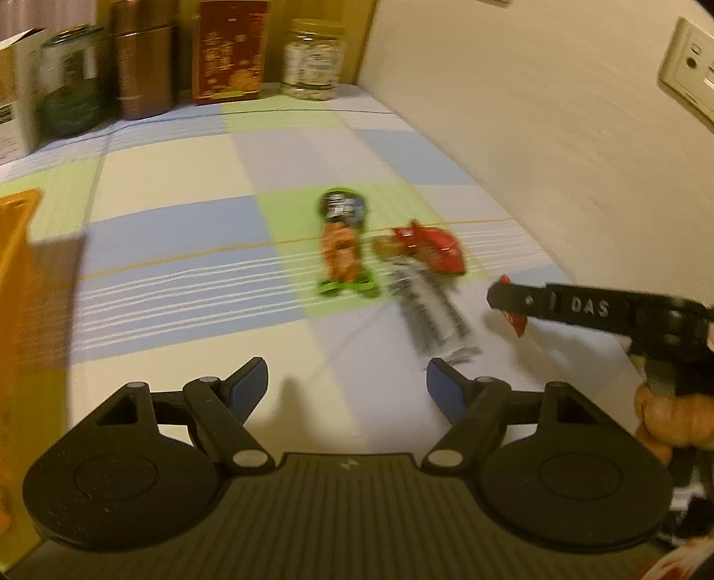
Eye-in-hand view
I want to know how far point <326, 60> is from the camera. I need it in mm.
445 mm.
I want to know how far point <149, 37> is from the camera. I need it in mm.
300 mm.
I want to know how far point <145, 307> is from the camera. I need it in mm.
199 mm.
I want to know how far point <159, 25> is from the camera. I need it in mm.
296 mm.
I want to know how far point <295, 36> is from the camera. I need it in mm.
420 mm.
